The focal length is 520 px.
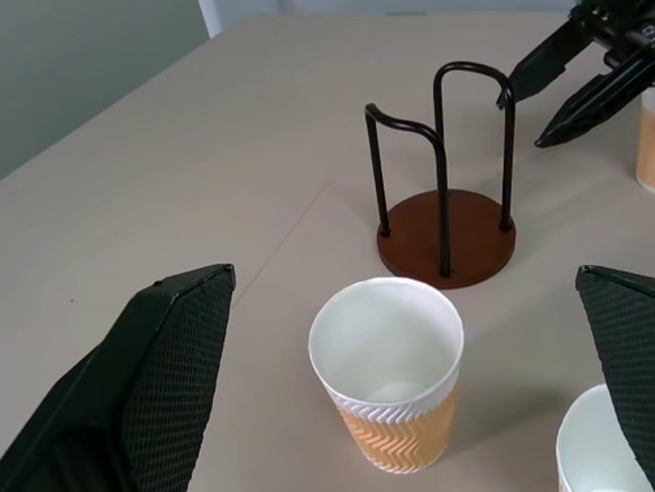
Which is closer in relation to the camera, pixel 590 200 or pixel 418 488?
pixel 418 488

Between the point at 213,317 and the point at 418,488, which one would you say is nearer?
the point at 213,317

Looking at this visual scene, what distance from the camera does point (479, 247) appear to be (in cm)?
37.6

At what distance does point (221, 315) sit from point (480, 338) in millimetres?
260

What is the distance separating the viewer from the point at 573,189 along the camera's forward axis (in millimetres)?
408

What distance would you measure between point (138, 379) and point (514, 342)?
29.2 centimetres

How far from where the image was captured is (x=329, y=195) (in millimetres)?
471

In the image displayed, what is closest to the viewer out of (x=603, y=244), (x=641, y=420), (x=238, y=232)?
(x=641, y=420)

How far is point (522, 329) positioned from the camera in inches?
12.70

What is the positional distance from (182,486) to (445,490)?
0.224m

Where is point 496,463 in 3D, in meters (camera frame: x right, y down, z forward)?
(0.090, 0.116, 0.268)

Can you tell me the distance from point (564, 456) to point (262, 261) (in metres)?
0.278

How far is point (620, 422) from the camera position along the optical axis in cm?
8.7

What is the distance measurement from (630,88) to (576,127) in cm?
3.8

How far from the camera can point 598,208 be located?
388 mm

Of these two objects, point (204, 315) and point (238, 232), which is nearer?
point (204, 315)

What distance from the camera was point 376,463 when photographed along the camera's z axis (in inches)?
10.80

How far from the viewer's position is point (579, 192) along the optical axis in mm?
404

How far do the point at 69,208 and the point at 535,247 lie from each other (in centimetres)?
45.6

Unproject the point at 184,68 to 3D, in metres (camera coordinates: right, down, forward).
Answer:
(-0.218, -0.272, 0.791)

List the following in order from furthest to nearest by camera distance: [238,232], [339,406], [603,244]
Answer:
[238,232], [603,244], [339,406]

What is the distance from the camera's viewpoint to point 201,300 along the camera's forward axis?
0.086 meters

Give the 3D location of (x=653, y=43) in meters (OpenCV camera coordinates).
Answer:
(0.187, -0.117, 0.283)
